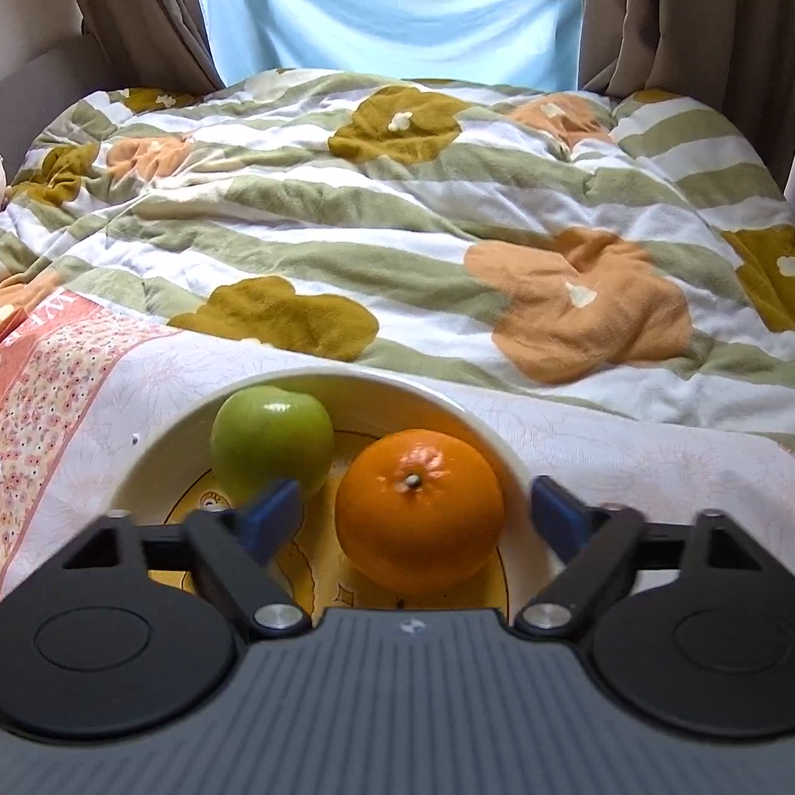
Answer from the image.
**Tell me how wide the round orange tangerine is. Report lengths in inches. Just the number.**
2.4

